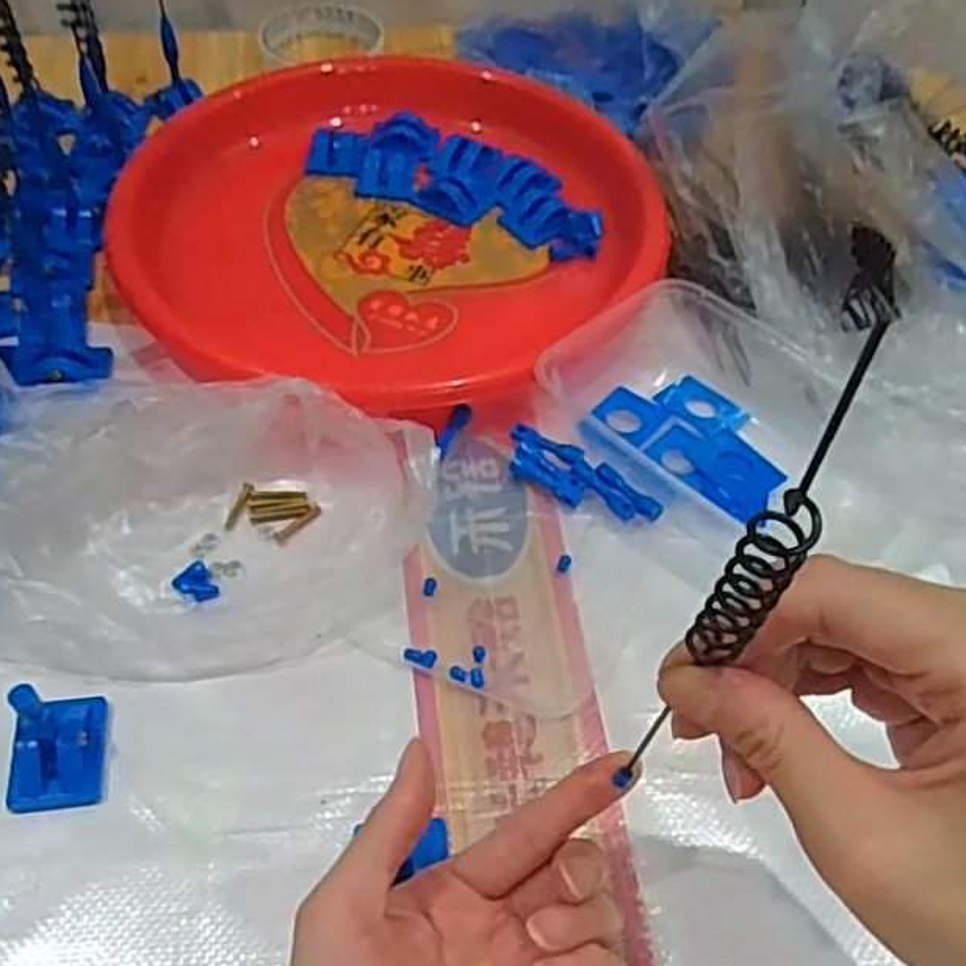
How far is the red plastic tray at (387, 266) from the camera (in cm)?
52.2
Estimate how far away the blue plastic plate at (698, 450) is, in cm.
45.6
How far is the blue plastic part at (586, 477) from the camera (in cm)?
44.3
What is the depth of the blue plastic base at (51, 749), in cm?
35.2
